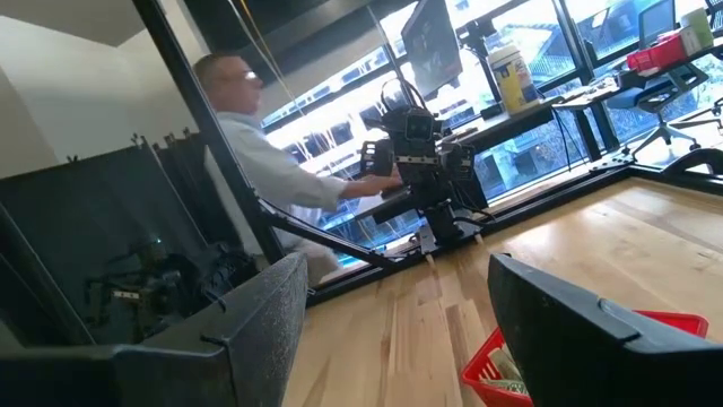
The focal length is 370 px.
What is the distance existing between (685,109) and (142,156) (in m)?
4.243

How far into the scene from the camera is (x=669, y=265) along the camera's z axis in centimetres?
41.7

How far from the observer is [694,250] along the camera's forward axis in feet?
1.381

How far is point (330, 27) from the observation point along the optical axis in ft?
10.891

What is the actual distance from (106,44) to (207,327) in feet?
13.047

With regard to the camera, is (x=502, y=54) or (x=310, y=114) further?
(x=310, y=114)

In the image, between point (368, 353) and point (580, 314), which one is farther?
point (368, 353)

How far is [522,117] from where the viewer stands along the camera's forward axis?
119.2 cm

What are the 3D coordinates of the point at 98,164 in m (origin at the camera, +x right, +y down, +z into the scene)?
(-1.626, -0.243, 2.195)

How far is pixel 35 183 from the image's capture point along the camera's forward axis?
185.5 centimetres

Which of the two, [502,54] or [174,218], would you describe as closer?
[502,54]

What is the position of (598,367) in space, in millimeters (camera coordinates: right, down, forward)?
(40, 28, 63)

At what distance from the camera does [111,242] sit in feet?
6.692

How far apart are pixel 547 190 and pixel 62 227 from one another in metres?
2.235

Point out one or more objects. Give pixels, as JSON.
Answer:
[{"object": "pale shirt", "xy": [271, 158]}]

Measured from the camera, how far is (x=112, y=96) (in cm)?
290.5

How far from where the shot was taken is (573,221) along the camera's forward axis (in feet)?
2.089

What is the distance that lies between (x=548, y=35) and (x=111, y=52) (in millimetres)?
3840
